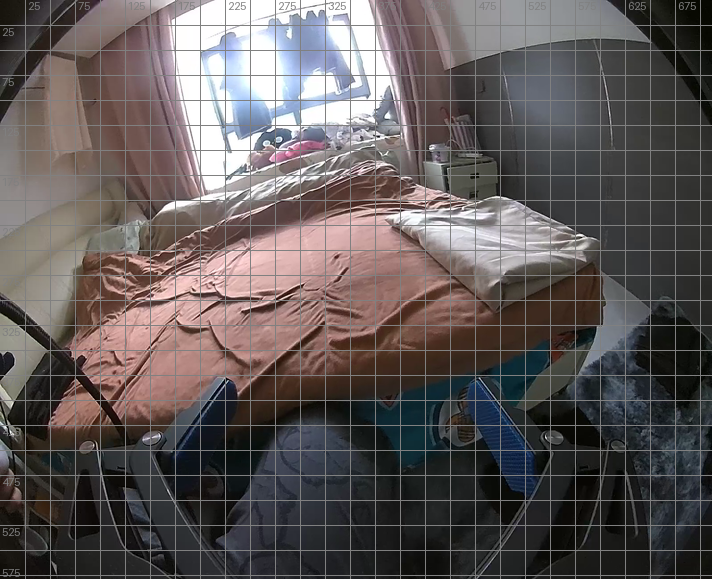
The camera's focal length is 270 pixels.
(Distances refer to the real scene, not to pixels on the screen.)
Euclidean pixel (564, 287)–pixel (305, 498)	496 millimeters.
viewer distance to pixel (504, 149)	1496 millimeters.
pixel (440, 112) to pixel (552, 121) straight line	943 millimeters.
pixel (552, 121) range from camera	1015 millimeters.
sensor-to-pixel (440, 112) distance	1714 millimeters.
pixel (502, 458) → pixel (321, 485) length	213 millimeters.
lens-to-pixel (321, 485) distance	232 millimeters.
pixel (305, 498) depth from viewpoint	218 millimeters.
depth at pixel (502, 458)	83 millimeters.
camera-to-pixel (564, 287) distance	381 millimeters.
